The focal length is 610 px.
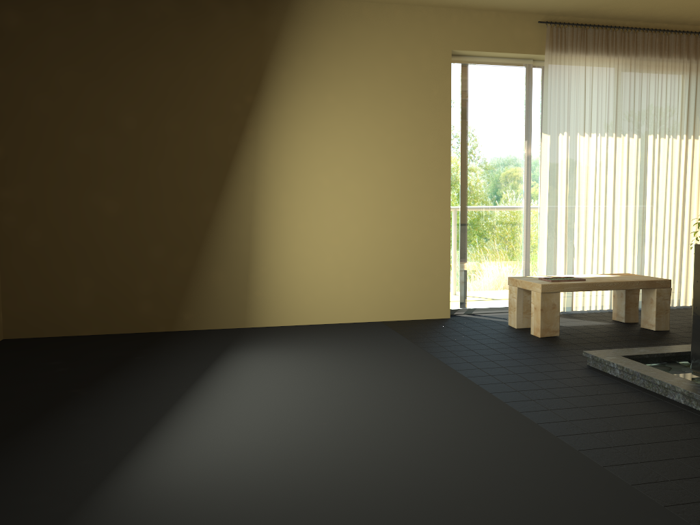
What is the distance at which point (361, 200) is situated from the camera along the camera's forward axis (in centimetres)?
509

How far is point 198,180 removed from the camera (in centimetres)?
479

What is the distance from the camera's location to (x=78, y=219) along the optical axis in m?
4.61

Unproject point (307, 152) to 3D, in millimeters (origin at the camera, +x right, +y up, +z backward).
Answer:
(-344, 828, -4963)

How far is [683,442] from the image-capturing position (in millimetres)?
2455

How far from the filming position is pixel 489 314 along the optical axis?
18.0 feet

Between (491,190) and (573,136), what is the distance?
0.86 metres

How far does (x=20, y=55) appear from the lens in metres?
4.45

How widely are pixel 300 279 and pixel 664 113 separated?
3.71m

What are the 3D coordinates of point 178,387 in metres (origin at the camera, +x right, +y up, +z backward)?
(-0.93, -0.73, -3.26)

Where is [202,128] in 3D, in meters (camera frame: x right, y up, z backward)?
(-1.16, 0.98, -4.77)

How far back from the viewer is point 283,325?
5.01m

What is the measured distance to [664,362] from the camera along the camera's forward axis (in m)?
3.68

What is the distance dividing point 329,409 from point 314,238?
230 cm

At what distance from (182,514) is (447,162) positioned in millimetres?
3947

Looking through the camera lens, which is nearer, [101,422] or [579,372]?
[101,422]

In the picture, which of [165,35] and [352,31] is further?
[352,31]

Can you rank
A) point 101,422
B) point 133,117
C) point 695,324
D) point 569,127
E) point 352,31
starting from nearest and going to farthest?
point 101,422
point 695,324
point 133,117
point 352,31
point 569,127

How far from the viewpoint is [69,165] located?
180 inches

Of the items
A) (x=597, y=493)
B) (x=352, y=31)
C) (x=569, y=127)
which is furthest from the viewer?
(x=569, y=127)

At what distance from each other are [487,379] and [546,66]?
3.20m

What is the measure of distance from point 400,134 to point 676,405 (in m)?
3.04
